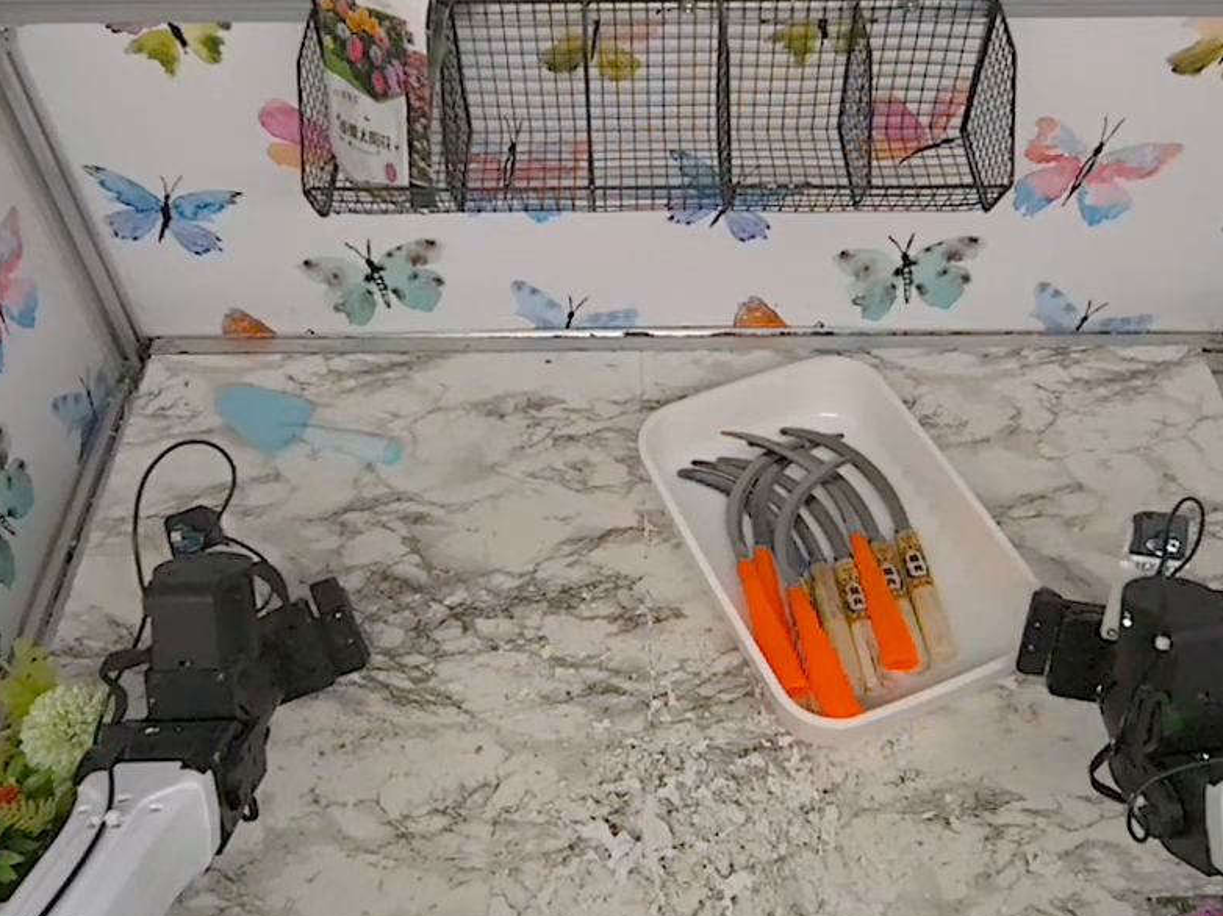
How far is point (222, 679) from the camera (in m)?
0.675
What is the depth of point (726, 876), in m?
0.887
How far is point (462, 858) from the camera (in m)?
0.893
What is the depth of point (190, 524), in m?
0.782
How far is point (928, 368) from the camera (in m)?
1.219
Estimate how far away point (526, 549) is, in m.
1.077
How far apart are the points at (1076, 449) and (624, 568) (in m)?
0.461
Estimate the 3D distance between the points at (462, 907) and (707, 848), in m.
0.188
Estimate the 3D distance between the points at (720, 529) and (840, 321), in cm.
31.3
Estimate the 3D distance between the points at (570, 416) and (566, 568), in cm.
18.2
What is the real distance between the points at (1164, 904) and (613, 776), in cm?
42.0
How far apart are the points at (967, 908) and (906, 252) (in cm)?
64.3
